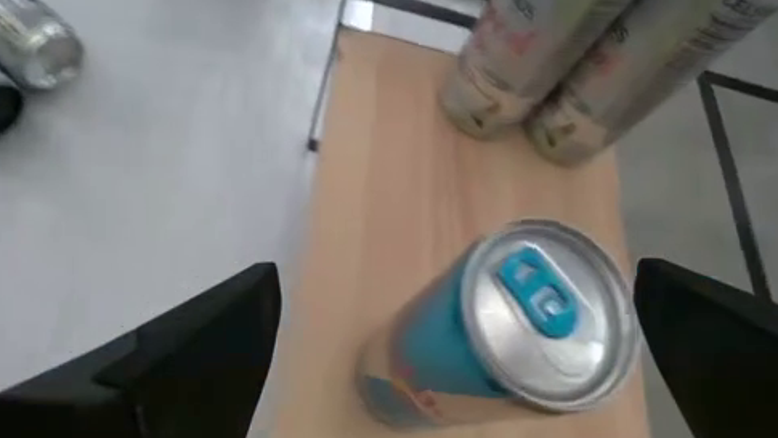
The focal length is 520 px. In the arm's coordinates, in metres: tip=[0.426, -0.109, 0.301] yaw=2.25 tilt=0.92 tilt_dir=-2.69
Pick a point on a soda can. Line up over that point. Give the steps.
Soda can: at (510, 342)
Spot straight below the gripper: (330, 404)
Gap right in the picture ≈ 0.026 m
Gap up in the picture ≈ -0.003 m
Picture right, in the arm's axes = (cos(yaw), sin(yaw)) = (cos(2.25), sin(2.25)) = (-0.628, 0.778)
Picture up, in the arm's axes = (-sin(yaw), cos(yaw)) = (-0.778, -0.628)
Move = gap right · picture right + gap up · picture up = 0.026 · (-0.628, 0.778) + (-0.003) · (-0.778, -0.628) = (-0.014, 0.022) m
Goal = tip + move = (0.426, -0.109) + (-0.014, 0.022) = (0.412, -0.087) m
Distance to move = √((-0.014)² + 0.022²) = 0.026 m
Lined up before the move (within 0.02 m)? 0.026 ≥ 0.02, so no
